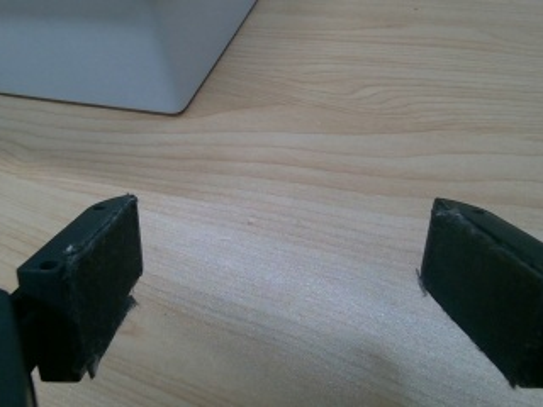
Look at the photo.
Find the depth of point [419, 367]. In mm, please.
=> 130 millimetres
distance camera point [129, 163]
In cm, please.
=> 19.8 centimetres
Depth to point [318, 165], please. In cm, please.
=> 19.0 centimetres
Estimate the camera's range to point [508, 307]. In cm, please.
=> 7.5 centimetres
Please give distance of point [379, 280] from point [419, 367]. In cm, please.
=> 3.4 centimetres
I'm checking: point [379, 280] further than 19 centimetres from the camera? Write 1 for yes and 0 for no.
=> 0
